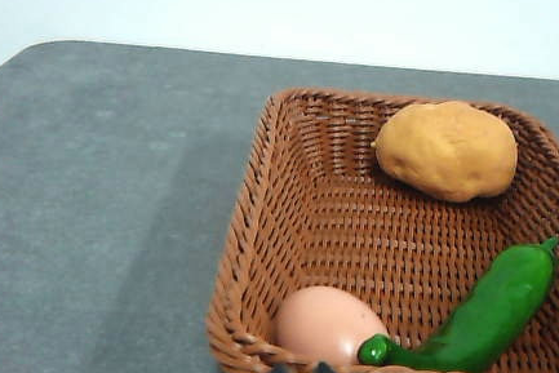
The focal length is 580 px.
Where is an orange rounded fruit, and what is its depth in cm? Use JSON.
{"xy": [446, 150], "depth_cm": 37.4}
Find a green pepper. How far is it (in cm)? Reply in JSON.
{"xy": [486, 315], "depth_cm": 27.1}
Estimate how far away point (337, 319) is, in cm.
24.1
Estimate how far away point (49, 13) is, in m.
0.677
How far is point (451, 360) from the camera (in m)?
0.244
